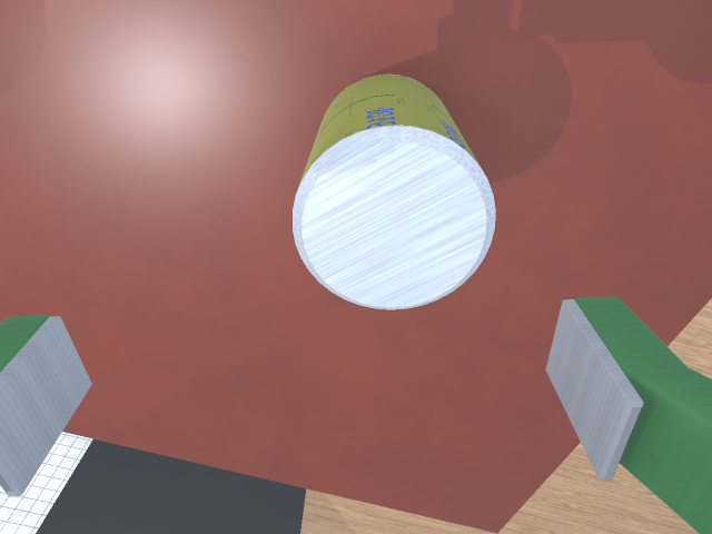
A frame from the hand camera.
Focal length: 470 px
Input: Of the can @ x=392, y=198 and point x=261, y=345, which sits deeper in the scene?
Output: Point x=261, y=345 is deeper.
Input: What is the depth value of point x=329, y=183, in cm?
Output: Depth: 15.9 cm.
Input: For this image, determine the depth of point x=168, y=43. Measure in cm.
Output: Around 24.0 cm.
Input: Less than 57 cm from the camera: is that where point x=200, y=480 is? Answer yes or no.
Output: No.
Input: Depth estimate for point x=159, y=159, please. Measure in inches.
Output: Approximately 10.7 in.
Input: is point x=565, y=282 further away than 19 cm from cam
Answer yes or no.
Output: Yes.
